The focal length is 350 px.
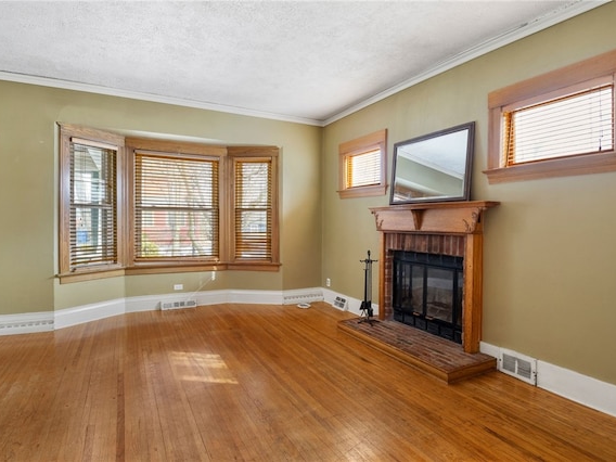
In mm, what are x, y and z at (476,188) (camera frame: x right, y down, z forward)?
(1613, -410, 3322)

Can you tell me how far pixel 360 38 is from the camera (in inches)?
123

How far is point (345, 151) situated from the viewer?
521 cm

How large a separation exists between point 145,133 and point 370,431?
4.47 metres

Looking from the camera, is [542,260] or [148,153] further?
[148,153]

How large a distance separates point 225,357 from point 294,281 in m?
2.36

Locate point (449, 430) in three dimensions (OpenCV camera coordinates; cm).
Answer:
(90, 126, 221)

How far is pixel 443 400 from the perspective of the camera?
2568 mm

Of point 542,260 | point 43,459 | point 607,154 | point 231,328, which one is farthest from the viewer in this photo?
point 231,328

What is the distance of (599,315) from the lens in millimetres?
2470

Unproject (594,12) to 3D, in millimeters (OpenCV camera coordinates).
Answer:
(2067, -1575, 2505)

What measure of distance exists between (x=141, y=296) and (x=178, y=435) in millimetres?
3319

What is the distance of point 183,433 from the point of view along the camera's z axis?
2.16 meters

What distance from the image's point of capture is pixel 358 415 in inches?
93.4

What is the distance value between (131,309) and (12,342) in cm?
139

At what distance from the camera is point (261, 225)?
5.57 m

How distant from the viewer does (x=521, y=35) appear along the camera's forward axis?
9.66 ft

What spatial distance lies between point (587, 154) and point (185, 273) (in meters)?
4.93

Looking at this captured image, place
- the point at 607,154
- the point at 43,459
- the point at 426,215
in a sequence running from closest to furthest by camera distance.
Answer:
the point at 43,459, the point at 607,154, the point at 426,215

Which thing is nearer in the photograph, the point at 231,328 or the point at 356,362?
the point at 356,362

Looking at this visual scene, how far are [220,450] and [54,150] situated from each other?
3993 millimetres

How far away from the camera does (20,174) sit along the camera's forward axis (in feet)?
13.1

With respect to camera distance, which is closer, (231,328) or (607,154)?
(607,154)
